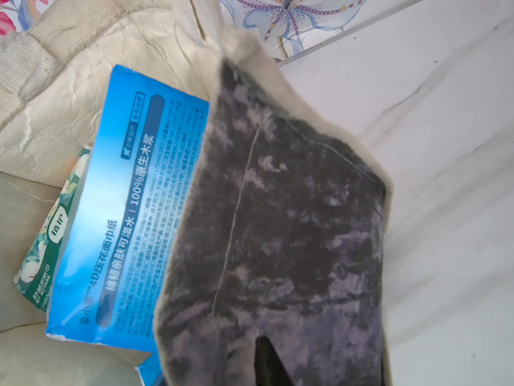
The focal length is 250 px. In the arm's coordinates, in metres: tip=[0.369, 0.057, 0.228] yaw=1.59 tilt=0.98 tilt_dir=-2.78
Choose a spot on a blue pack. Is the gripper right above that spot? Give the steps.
Blue pack: pixel (107, 284)
Where the gripper would land: (312, 341)
Gap right in the picture ≈ -0.062 m
Gap up in the picture ≈ 0.027 m
Picture right, in the arm's axes = (cos(yaw), sin(yaw)) = (cos(1.59), sin(1.59)) = (-0.019, 1.000)
Picture up, in the arm's axes = (-sin(yaw), cos(yaw)) = (-1.000, -0.019)
Move = gap right · picture right + gap up · picture up = -0.062 · (-0.019, 1.000) + 0.027 · (-1.000, -0.019) = (-0.026, -0.063) m
Target = tip + move = (0.369, 0.057) + (-0.026, -0.063) = (0.343, -0.006) m
Distance to move = √((-0.026)² + (-0.063)²) = 0.068 m
Lined up (within 0.02 m)? 0.068 ≥ 0.02, so no
